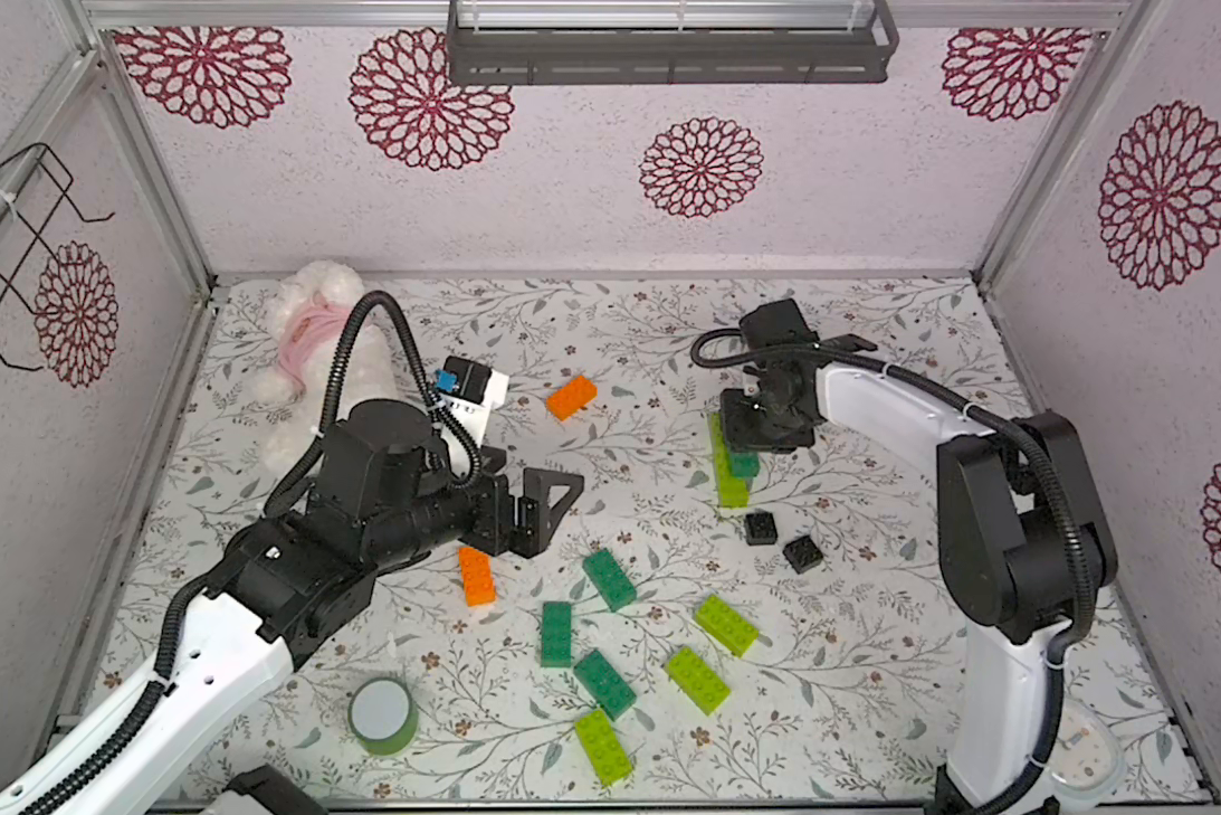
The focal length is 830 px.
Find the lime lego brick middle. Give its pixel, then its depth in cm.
(719, 621), 89.0 cm
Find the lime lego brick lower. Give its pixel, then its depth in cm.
(702, 682), 84.8 cm
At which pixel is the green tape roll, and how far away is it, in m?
(382, 711), 0.789 m
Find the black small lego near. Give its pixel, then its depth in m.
(803, 555), 0.935 m
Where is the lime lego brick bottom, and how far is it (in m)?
(603, 748), 0.808 m
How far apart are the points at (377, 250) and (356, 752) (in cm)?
69.5
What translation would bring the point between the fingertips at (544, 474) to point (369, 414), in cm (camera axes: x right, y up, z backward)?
-11.7, 6.4, 16.4
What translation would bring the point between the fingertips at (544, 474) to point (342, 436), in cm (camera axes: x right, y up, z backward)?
-12.7, 5.2, 19.3
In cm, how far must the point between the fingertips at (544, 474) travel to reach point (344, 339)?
25.5
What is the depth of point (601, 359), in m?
1.15
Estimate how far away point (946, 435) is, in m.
0.58
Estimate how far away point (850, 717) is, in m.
0.84
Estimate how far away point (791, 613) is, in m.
0.91
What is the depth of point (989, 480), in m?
0.54
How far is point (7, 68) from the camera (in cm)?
84.7
